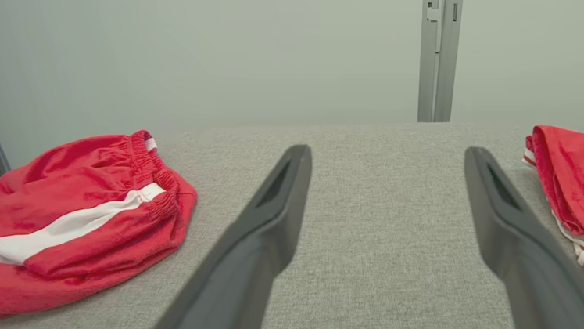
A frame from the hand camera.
1. camera to pixel [302, 316] distance pls
Options: 16.9 cm | 6.7 cm | 26.8 cm | 10.7 cm
26.8 cm
2. Roughly how far is pixel [302, 316] from pixel [84, 12] in the actual scene?
Options: 297.6 cm | 126.4 cm | 82.4 cm | 193.9 cm
82.4 cm
3. I'd like to know the distance between pixel [184, 81] and pixel [345, 116].
Options: 7.5 cm | 36.0 cm | 16.5 cm | 78.7 cm
36.0 cm
4. distance from camera to pixel [184, 81]?
Options: 195.2 cm | 131.2 cm | 88.2 cm | 59.3 cm
88.2 cm
